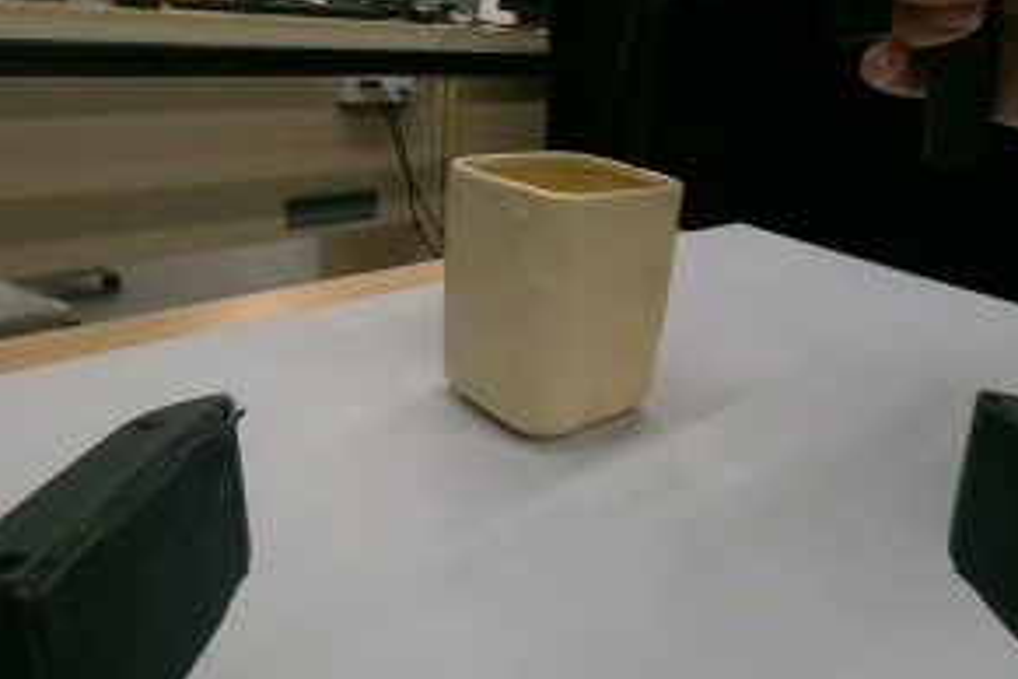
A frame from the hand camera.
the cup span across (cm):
9.6
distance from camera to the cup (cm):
29.6
